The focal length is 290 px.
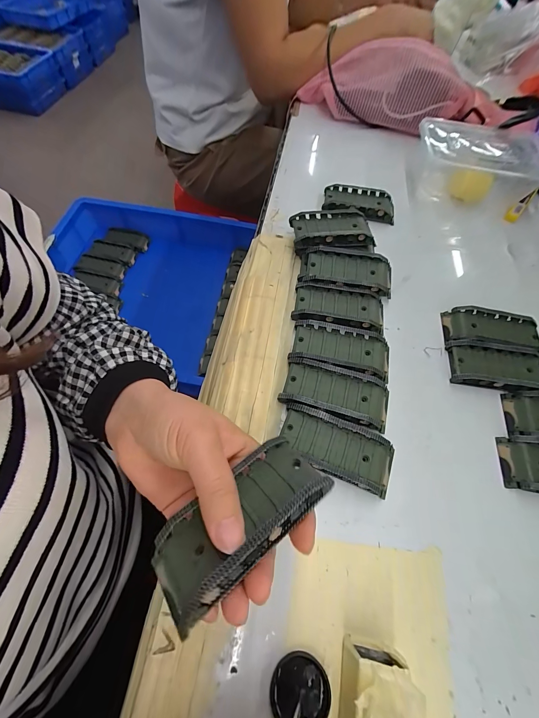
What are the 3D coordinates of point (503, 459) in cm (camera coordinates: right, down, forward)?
(20.5, 8.8, 25.6)

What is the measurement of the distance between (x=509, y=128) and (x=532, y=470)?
1.535 feet

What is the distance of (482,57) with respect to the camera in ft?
2.165

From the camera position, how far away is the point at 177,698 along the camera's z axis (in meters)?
0.178

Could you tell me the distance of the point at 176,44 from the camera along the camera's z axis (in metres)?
0.581

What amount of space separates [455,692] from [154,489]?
0.231 m

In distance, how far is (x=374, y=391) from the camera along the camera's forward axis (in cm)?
26.6

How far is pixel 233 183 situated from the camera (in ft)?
2.471

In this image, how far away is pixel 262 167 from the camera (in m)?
0.705

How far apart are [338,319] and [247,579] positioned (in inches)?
8.94

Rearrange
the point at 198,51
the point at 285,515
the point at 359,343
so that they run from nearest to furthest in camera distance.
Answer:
the point at 285,515 < the point at 359,343 < the point at 198,51

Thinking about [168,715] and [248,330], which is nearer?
[168,715]

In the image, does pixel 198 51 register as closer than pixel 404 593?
No

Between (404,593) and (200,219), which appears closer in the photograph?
(404,593)

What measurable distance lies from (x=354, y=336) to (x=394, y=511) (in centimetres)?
15.6

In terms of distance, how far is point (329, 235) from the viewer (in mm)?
332

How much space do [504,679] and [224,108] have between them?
3.025 ft

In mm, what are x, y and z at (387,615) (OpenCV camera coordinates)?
(82, 178, 202)

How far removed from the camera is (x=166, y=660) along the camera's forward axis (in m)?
0.185

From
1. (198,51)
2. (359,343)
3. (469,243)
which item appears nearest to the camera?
(359,343)

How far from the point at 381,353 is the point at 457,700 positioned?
0.245 metres

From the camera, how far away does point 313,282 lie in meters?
0.316

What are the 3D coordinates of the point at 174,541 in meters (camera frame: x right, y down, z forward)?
(-0.049, 0.095, 0.151)
